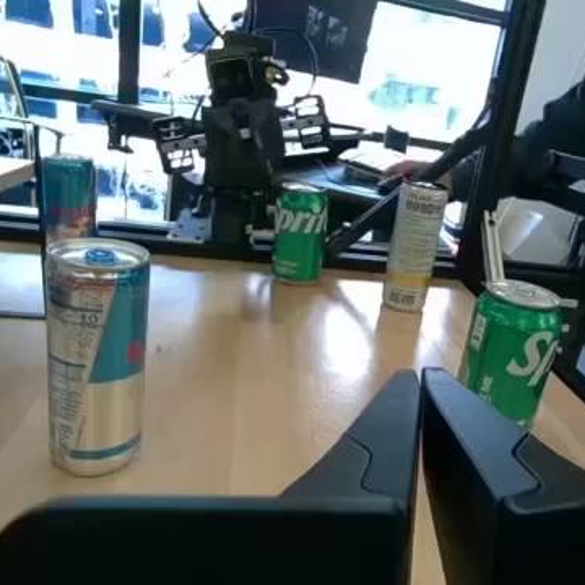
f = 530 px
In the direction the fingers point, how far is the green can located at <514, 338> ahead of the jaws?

23.8 cm.

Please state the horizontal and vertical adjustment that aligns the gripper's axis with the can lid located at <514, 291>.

9.7 cm right; 7.1 cm down.

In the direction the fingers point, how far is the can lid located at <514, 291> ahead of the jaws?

26.6 cm.

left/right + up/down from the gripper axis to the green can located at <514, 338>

9.2 cm right; 9.6 cm down.

